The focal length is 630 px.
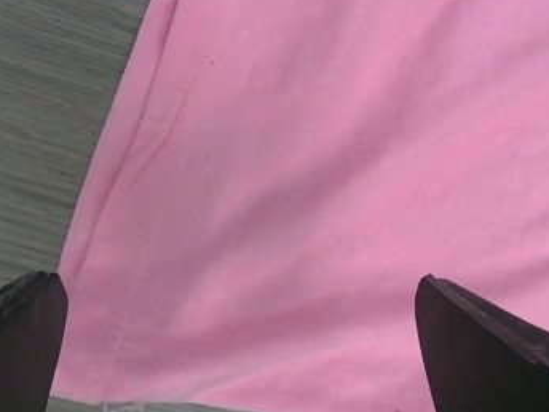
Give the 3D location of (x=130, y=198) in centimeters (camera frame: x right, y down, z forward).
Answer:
(-5.1, -0.3, 22.0)

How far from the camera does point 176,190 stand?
223 mm

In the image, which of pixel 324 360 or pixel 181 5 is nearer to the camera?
pixel 181 5

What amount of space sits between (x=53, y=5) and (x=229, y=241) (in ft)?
0.333

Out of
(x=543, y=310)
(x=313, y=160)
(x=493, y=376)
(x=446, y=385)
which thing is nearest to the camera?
(x=493, y=376)

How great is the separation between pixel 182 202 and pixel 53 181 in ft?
0.148

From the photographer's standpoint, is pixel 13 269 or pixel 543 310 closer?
pixel 13 269

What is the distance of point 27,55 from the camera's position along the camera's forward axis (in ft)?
0.686

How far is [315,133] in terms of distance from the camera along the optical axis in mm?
234

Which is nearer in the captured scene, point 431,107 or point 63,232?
point 63,232

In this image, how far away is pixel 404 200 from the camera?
0.803 feet

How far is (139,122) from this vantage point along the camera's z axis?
0.220m

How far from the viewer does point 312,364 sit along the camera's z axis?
23.9 centimetres

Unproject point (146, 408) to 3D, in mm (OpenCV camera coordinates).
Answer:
(-47, 74, 227)

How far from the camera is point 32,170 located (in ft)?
0.695

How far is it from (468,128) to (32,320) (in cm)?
18.4

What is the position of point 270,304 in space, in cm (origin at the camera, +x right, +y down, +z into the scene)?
(-0.2, 3.7, 23.4)

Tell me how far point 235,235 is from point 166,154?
0.126 ft

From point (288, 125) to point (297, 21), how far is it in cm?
3.8

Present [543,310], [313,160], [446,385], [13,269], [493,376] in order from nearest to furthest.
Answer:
1. [493,376]
2. [446,385]
3. [13,269]
4. [313,160]
5. [543,310]

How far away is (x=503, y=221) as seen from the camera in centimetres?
25.6

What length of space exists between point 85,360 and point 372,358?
10.9cm

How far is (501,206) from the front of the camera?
0.255 m
